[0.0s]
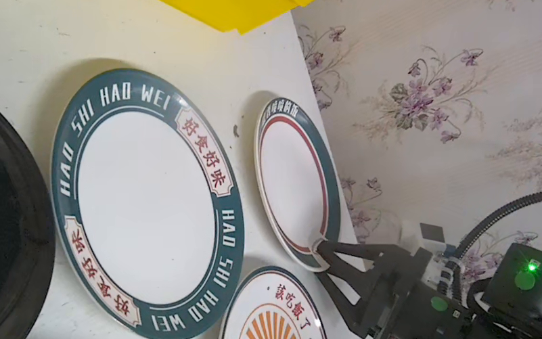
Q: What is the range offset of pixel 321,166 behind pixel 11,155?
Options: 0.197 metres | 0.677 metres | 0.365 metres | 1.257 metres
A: 0.365 metres
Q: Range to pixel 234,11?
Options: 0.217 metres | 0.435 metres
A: 0.435 metres
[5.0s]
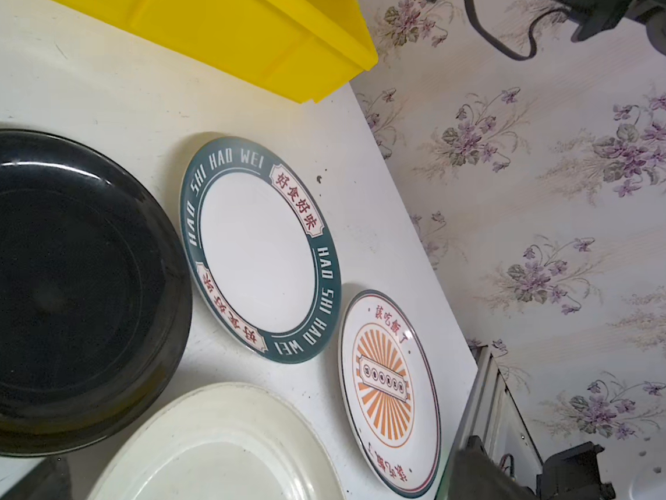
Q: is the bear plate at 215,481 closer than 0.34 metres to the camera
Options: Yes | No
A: Yes
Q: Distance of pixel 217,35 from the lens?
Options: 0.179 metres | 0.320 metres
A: 0.320 metres
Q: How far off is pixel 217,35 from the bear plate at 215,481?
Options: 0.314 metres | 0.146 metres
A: 0.314 metres
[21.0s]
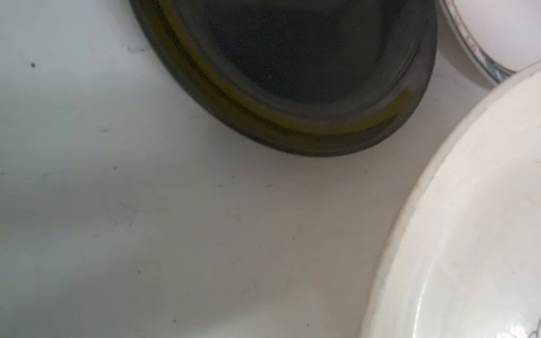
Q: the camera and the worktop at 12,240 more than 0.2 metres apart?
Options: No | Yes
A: No
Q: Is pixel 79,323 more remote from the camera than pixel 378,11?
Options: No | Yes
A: No
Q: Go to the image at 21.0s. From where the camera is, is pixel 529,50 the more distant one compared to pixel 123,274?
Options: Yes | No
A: Yes
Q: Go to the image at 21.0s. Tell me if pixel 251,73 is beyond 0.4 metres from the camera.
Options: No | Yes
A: No
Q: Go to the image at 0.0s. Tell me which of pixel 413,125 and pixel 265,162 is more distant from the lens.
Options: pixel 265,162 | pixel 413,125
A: pixel 413,125
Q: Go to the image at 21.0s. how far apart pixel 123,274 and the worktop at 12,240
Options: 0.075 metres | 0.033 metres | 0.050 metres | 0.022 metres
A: 0.033 metres
